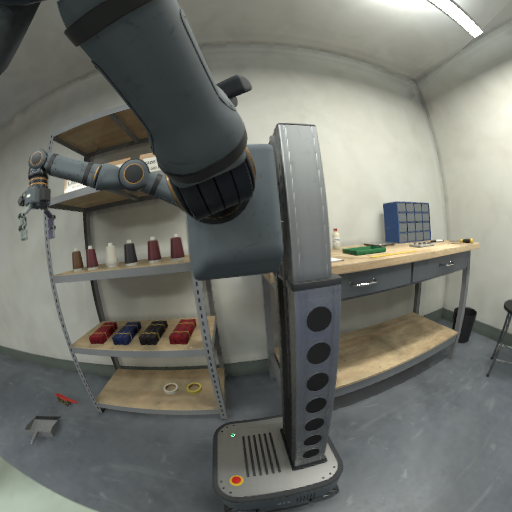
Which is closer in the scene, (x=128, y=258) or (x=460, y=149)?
(x=128, y=258)

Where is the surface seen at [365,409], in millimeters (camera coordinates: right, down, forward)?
(640, 897, 943)

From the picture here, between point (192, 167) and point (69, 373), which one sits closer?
point (192, 167)

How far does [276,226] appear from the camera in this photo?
1.198 ft

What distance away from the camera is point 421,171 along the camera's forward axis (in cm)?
153.4

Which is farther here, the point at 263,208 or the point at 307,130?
the point at 307,130

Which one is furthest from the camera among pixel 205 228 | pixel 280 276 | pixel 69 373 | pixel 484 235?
pixel 69 373

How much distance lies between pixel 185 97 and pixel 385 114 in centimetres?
214.3

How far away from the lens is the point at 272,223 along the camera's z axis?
1.193 feet

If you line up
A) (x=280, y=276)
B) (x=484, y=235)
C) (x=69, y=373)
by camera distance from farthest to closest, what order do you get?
(x=69, y=373) > (x=484, y=235) > (x=280, y=276)

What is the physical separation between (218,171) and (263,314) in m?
1.369

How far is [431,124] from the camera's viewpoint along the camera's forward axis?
58.55 inches

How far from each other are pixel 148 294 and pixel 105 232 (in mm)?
538

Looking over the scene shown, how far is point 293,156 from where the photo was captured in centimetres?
40.7

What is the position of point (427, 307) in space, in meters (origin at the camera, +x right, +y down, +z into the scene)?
(1.730, 0.519, 1.687)

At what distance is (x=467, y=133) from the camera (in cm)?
109.0

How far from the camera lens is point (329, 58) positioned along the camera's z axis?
132.3 centimetres

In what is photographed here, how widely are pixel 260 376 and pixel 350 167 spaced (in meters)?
1.697

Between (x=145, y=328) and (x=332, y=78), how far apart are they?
2.392m

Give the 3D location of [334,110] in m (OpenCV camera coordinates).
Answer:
(0.619, -1.147, 1.381)

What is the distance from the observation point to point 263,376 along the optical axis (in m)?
1.450

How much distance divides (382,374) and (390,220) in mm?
1053

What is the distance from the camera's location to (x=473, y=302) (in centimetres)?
131.1
